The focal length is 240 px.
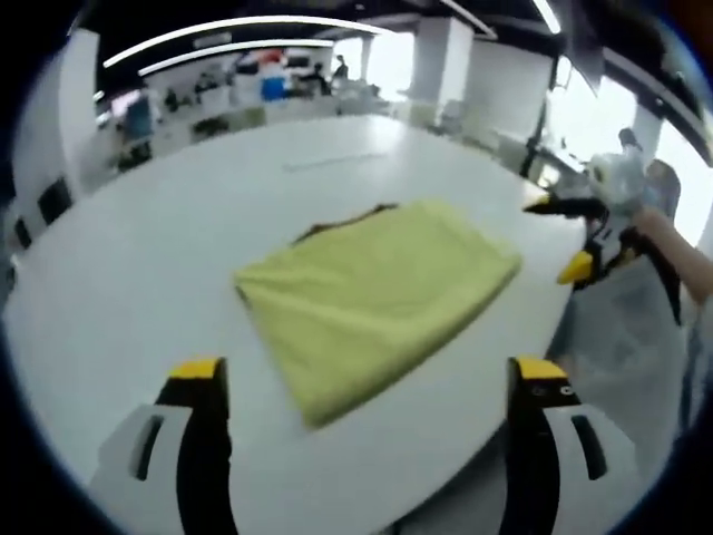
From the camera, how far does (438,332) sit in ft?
0.76

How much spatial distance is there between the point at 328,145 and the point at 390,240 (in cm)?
47.5

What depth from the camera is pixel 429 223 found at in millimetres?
372

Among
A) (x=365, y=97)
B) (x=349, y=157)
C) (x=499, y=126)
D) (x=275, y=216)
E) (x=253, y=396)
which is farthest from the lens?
(x=499, y=126)

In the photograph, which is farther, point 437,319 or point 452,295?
point 452,295

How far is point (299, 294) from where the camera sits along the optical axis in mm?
251

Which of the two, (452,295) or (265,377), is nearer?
(265,377)

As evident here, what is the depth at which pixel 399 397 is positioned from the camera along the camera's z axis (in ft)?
0.59

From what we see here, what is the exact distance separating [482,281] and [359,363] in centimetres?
19.8

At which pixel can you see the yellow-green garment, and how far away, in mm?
[373,295], 260 mm

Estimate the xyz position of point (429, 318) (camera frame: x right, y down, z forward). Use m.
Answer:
(0.069, 0.061, 0.244)

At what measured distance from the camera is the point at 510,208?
474mm

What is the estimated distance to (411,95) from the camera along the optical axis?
371.7 centimetres

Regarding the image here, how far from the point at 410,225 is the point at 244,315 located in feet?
0.88

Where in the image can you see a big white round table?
[144, 235]

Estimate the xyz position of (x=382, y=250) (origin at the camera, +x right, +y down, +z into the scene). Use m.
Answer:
(0.023, -0.015, 0.317)

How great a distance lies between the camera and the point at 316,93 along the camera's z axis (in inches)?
81.68

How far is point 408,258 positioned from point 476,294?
0.10 metres

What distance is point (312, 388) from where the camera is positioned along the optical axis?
179 millimetres
